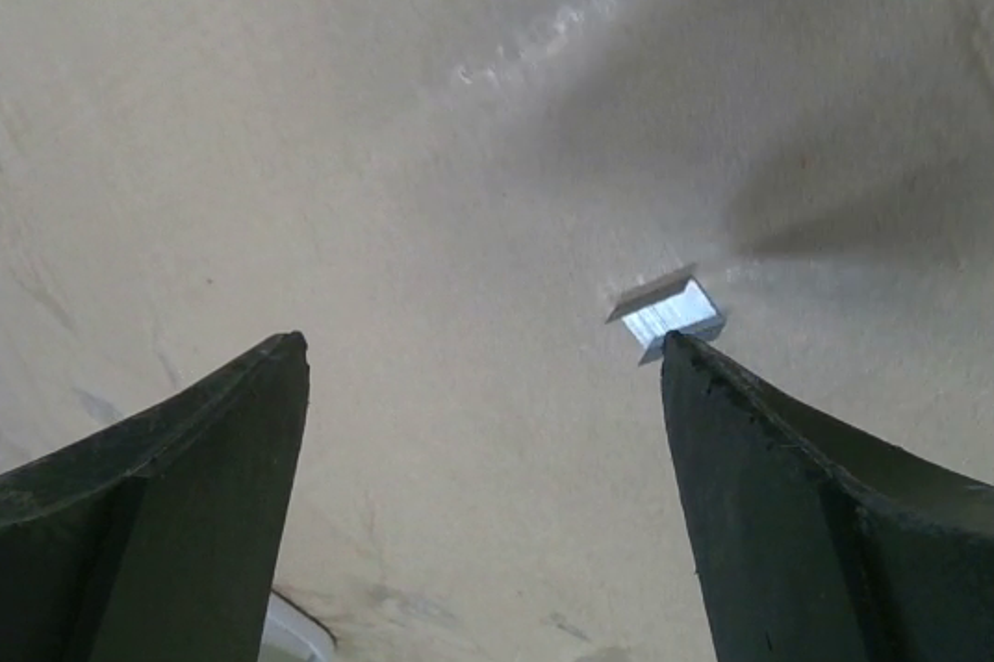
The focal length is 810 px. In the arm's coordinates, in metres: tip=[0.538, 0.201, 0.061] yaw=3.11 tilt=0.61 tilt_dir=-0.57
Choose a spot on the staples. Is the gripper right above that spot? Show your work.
Staples: at (666, 308)
Going straight down, the gripper lands at: (579, 287)
Offset right in the picture ≈ 0.020 m
Offset up in the picture ≈ 0.002 m
Picture right, in the arm's axes = (cos(yaw), sin(yaw)) = (cos(3.11), sin(3.11)) = (-1.000, 0.032)
Picture up, in the arm's axes = (-sin(yaw), cos(yaw)) = (-0.032, -1.000)
Move = offset right * picture right + offset up * picture up = 0.020 * (-1.000, 0.032) + 0.002 * (-0.032, -1.000) = (-0.020, -0.001) m
New position = tip + move = (0.538, 0.201) + (-0.020, -0.001) = (0.518, 0.200) m
Distance to move = sqrt((-0.020)^2 + (-0.001)^2) = 0.02002 m
Lined up (within 0.02 m)? 0.02002 >= 0.02, so no
